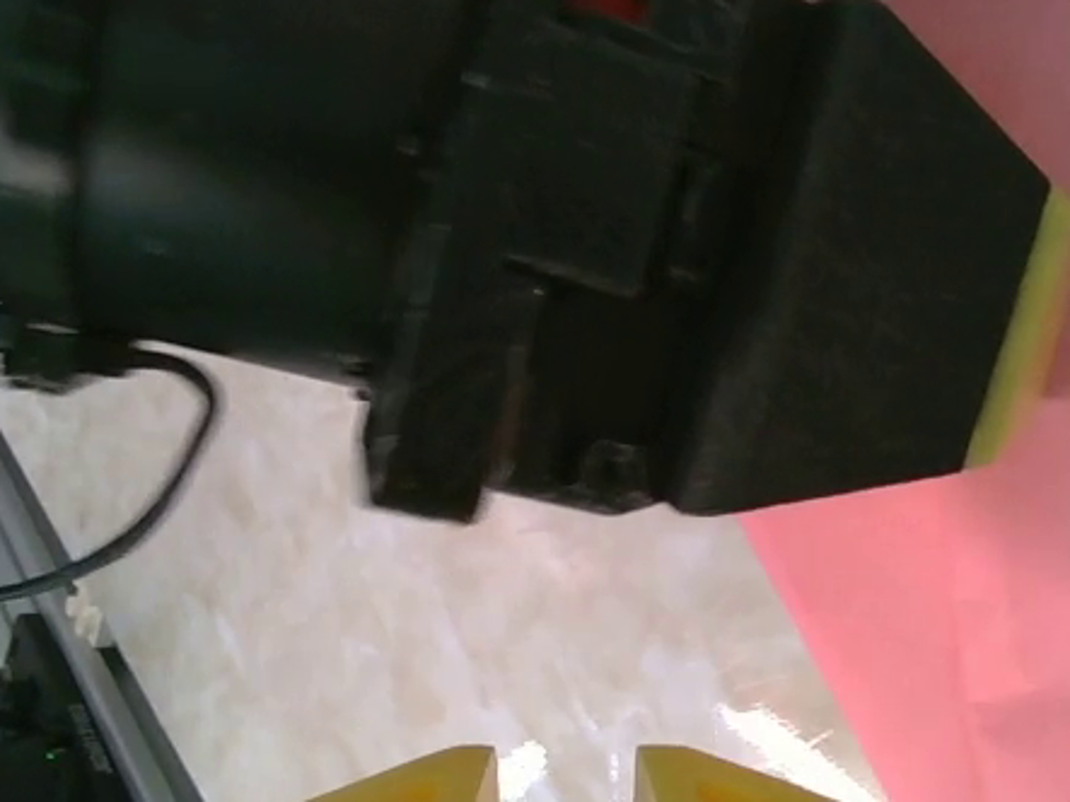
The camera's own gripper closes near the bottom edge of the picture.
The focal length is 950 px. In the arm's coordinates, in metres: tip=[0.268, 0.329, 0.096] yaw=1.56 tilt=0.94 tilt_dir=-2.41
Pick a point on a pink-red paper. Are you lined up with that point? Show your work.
Pink-red paper: at (989, 614)
Where the gripper would land if it went straight down: (930, 712)
Offset right in the picture ≈ 0.011 m
Offset up in the picture ≈ 0.016 m
Picture right, in the arm's axes = (cos(yaw), sin(yaw)) = (cos(1.56), sin(1.56)) = (0.011, 1.000)
Picture up, in the arm's axes = (-sin(yaw), cos(yaw)) = (-1.000, 0.011)
Move = offset right · picture right + offset up · picture up = 0.011 · (0.011, 1.000) + 0.016 · (-1.000, 0.011) = (-0.016, 0.011) m
Goal = tip + move = (0.268, 0.329) + (-0.016, 0.011) = (0.252, 0.340) m
Distance to move = √((-0.016)² + 0.011²) = 0.019 m
Lined up (within 0.02 m)? 0.019 < 0.02, so yes
